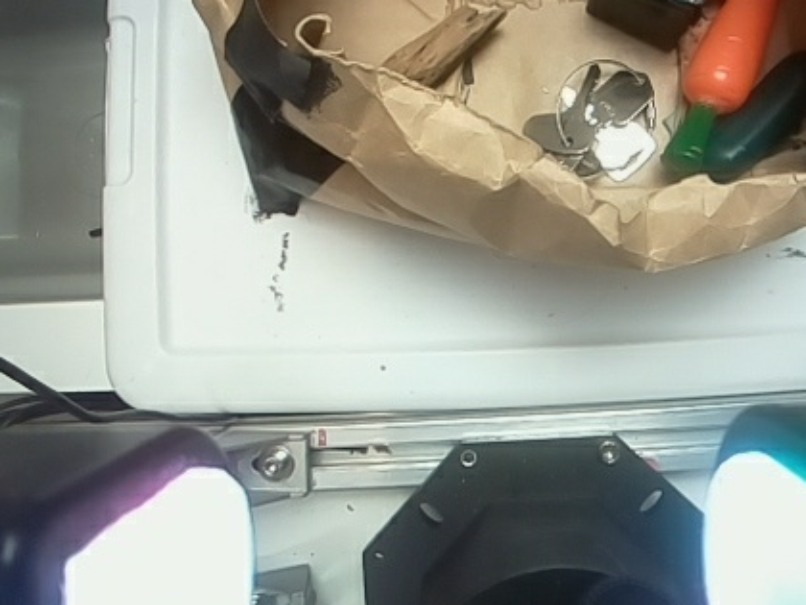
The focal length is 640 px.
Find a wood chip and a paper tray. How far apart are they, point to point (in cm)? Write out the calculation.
Wood chip: at (446, 47), depth ≈ 28.0 cm
Paper tray: at (453, 166), depth ≈ 18.5 cm
Difference in the image plane ≈ 6.4 cm
Depth difference = 28.0 − 18.5 = 9.5 cm
Straight-line distance = √(difference in the image plane² + depth difference²) = √(6.4² + 9.5²) = 11.5 cm
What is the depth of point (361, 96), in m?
0.188
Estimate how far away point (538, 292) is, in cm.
29.2
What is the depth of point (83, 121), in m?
0.306
